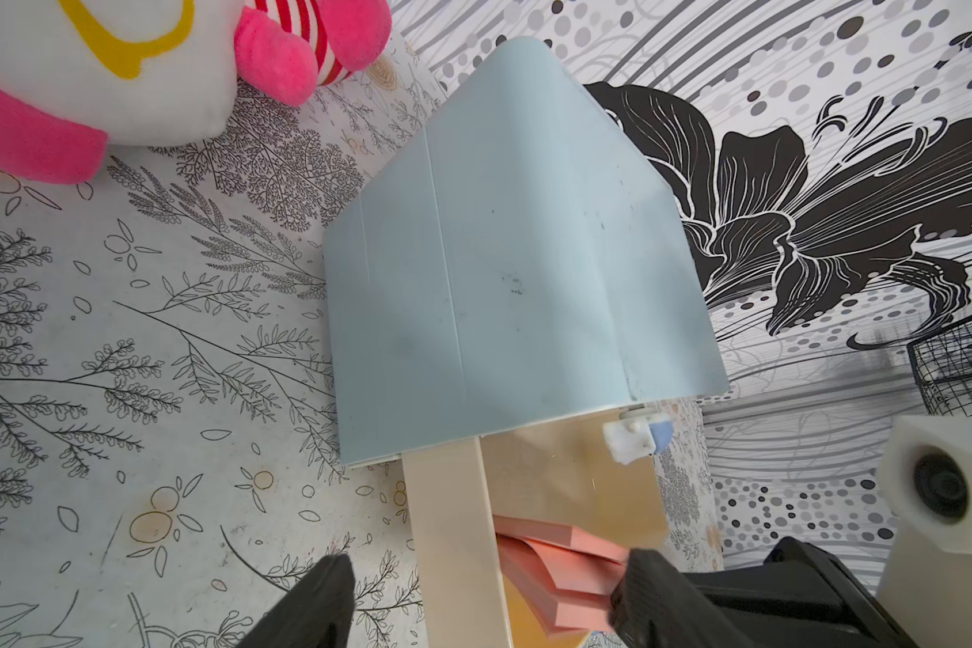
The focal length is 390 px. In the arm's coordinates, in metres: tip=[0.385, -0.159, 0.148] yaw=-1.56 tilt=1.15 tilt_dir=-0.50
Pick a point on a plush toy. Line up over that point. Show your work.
Plush toy: at (57, 78)
Where the gripper would land: (263, 560)
Offset right in the image ≈ -0.116 m
Offset up in the image ≈ 0.135 m
Image right, in the arm's axes = (cos(yaw), sin(yaw)) = (cos(-1.56), sin(-1.56)) = (0.011, -1.000)
Image up, in the arm's axes = (-sin(yaw), cos(yaw)) = (1.000, 0.011)
Move = offset right × image right + offset up × image up = -0.116 × (0.011, -1.000) + 0.135 × (1.000, 0.011) = (0.134, 0.117) m
Target = tip + move = (0.385, -0.159) + (0.134, 0.117) = (0.519, -0.042) m
Length of the move = √(0.134² + 0.117²) = 0.178 m
Lined up before the move (within 0.02 m)? 0.178 ≥ 0.02, so no
